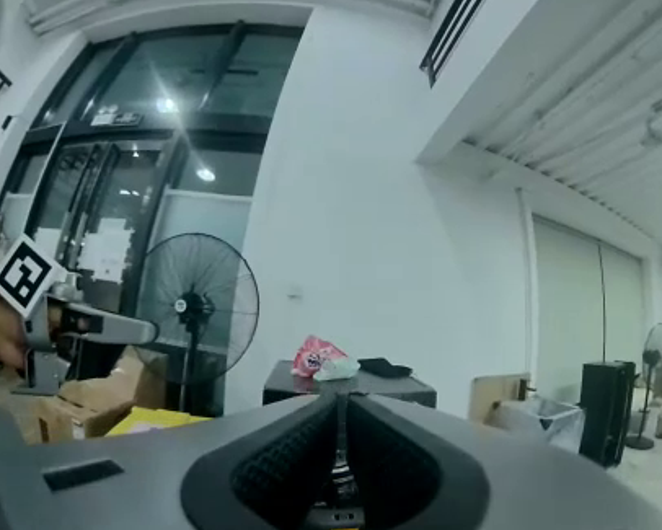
| farther item, the spot at [380, 354] vs the spot at [242, 238] | The spot at [242, 238] |
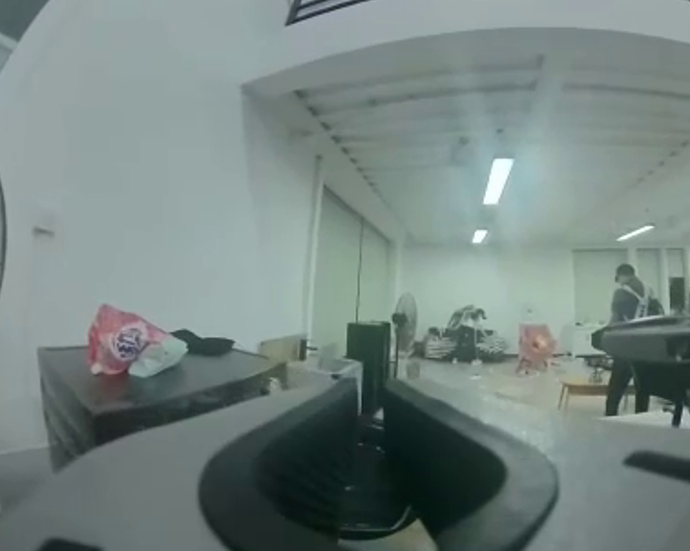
| farther item, the spot at [426, 322] vs the spot at [365, 305] | The spot at [426, 322] |
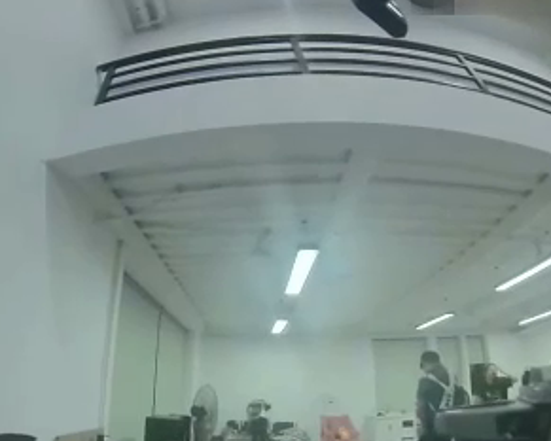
| farther item, the spot at [368, 332] vs the spot at [237, 421] | The spot at [368, 332] |
